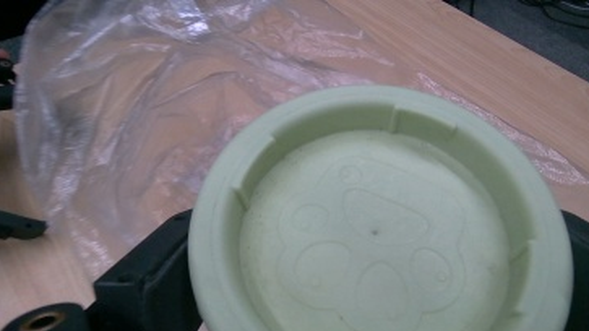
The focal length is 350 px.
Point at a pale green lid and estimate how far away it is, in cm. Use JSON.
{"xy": [380, 250], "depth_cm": 7.8}
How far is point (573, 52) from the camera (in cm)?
135.0
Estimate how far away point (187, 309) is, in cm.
7.4
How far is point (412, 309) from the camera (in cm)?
7.2
